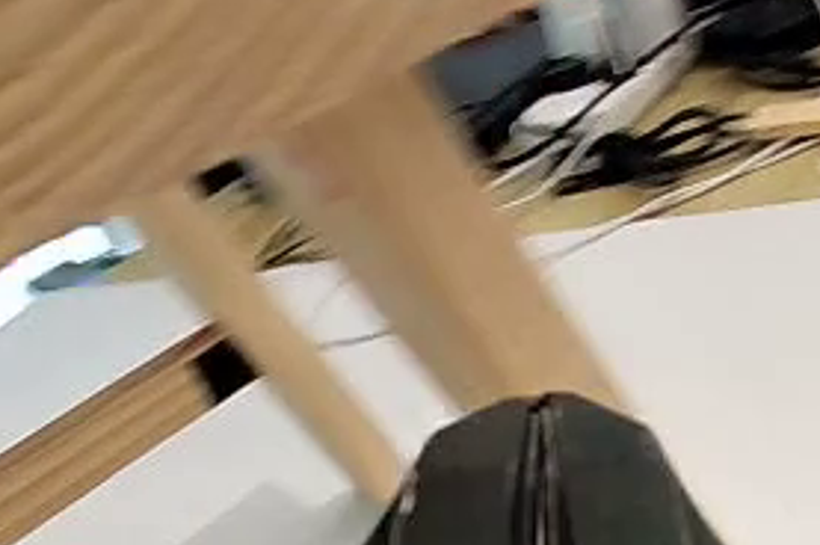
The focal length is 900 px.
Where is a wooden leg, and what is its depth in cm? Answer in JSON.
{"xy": [377, 176], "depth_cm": 13.7}
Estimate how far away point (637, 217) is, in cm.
55.7
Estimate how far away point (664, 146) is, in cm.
62.0
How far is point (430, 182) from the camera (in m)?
0.140
